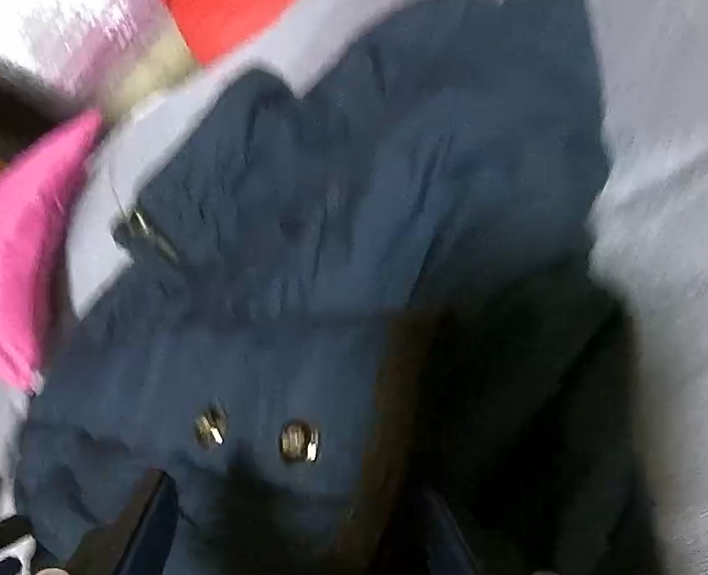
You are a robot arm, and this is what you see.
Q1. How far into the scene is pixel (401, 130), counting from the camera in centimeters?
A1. 16.4 cm

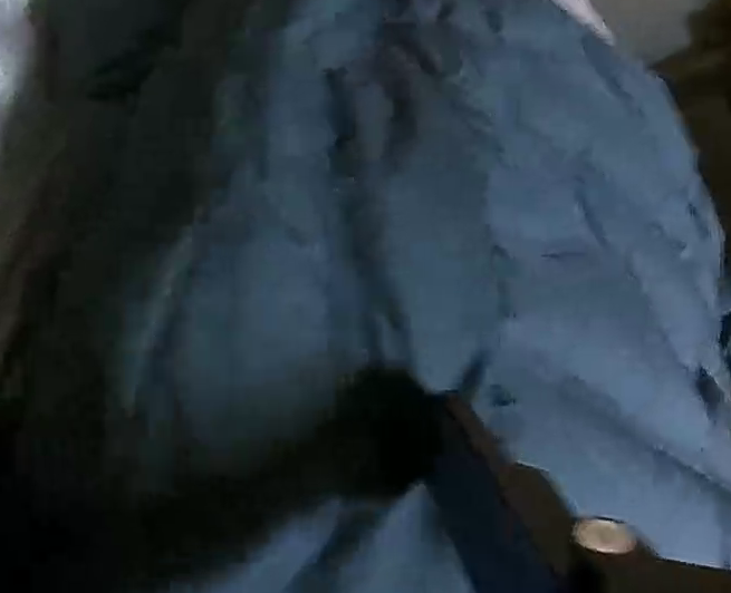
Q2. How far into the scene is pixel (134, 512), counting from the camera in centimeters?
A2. 10.1 cm

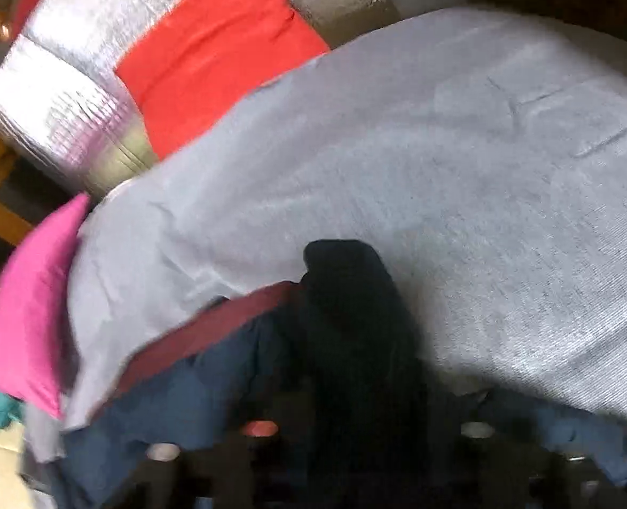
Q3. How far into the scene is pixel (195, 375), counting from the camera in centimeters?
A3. 12.9 cm

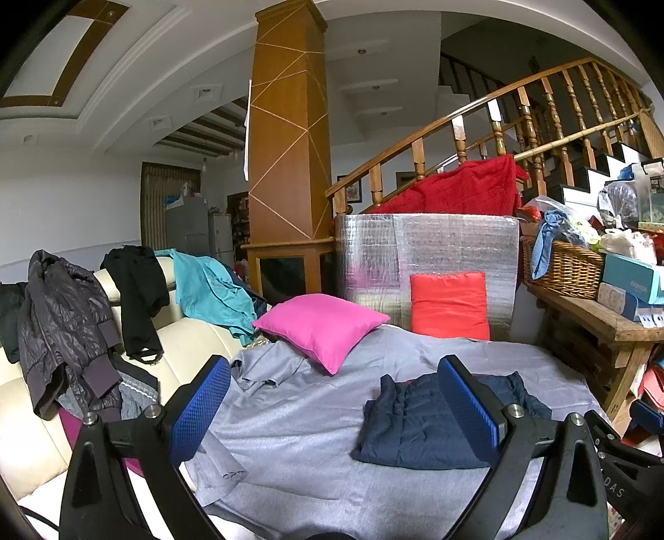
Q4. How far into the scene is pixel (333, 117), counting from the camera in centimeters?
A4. 364.0 cm

